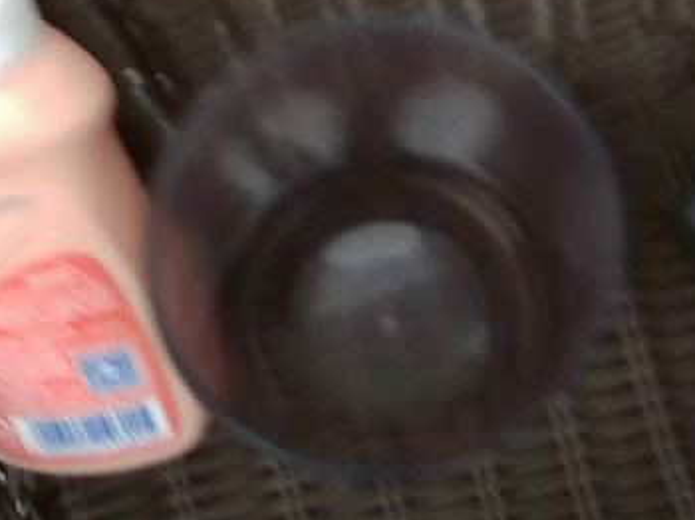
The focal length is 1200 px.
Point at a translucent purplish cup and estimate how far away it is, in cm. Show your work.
Pixel: (388, 229)
Opposite edges: (342, 30), (429, 466)
Span in pixels = sqrt((429 - 342)^2 + (466 - 30)^2) = 445 px
True span ≈ 9.4 cm
Depth = focal length * true span / span in pixels = 1200 * 9.4 / 445 = 25.3 cm
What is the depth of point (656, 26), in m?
0.25
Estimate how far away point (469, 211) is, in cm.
26.0
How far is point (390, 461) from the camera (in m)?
0.27
